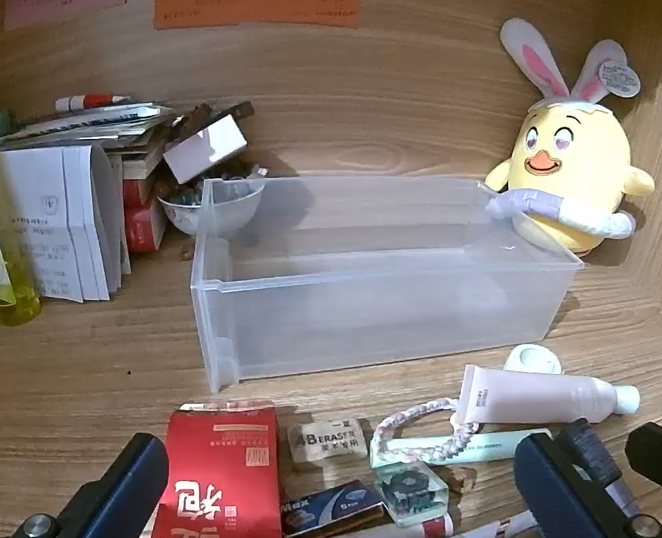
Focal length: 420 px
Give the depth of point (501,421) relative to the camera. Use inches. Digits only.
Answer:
8
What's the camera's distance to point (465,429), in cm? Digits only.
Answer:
20
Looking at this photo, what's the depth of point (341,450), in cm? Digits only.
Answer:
20
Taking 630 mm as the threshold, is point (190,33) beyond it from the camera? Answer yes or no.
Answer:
no
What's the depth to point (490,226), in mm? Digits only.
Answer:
373
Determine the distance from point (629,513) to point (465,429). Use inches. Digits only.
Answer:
4
